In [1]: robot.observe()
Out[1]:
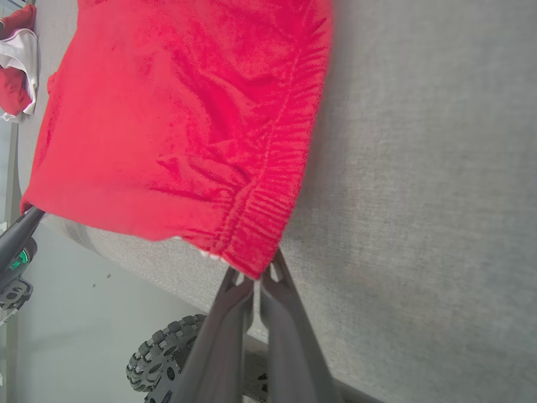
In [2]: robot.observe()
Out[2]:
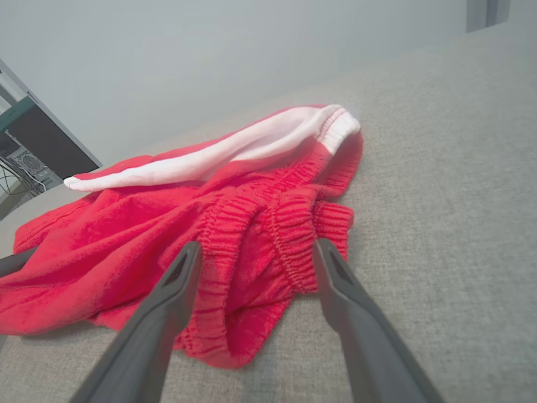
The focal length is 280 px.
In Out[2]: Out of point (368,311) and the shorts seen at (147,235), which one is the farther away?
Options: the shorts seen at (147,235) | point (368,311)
the shorts seen at (147,235)
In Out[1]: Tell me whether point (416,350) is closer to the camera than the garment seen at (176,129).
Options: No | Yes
Yes
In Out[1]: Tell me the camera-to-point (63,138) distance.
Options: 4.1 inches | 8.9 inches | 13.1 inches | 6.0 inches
8.9 inches
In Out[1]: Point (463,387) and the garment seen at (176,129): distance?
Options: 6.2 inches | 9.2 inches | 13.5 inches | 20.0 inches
6.2 inches
